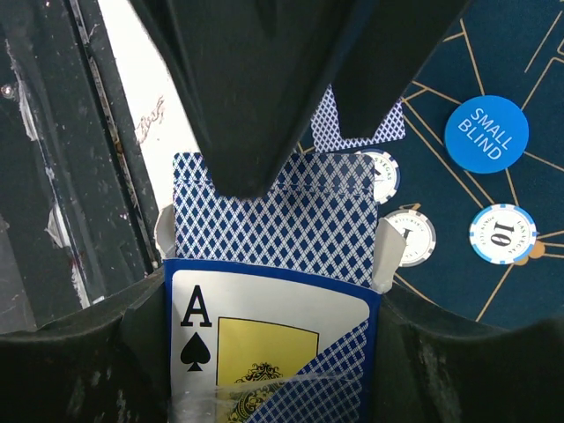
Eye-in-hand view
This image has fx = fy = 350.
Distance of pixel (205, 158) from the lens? 7.1 cm
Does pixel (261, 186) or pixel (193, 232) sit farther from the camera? pixel (193, 232)
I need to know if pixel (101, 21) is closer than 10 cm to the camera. nope
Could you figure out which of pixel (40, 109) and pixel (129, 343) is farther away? pixel (40, 109)
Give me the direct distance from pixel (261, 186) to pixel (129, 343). 5.0 cm
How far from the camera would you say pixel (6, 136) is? 30.7 cm
